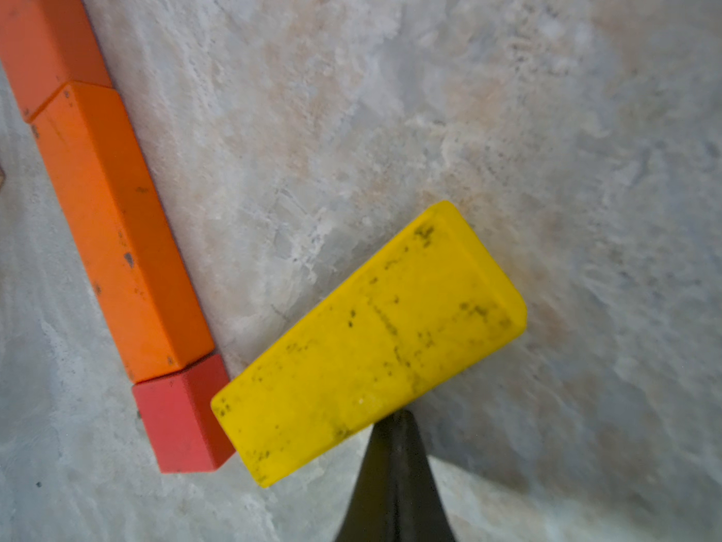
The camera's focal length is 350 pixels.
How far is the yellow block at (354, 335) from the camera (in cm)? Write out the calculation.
Real size ~ 3.0 cm
Endpoints: (329, 295), (400, 408)
Apparent size = sqrt((400 - 329)**2 + (408 - 295)**2) = 133 px
Distance from the camera = focal length * real size / apparent size = 350 * 3.0 / 133 = 7.9 cm
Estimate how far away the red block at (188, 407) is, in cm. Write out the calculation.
Real size ~ 3.1 cm
Endpoints: (176, 372), (211, 471)
Apparent size = sqrt((211 - 176)**2 + (471 - 372)**2) = 105 px
Distance from the camera = focal length * real size / apparent size = 350 * 3.1 / 105 = 10.3 cm
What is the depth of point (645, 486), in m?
0.078
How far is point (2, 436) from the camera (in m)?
0.200
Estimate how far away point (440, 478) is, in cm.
9.7
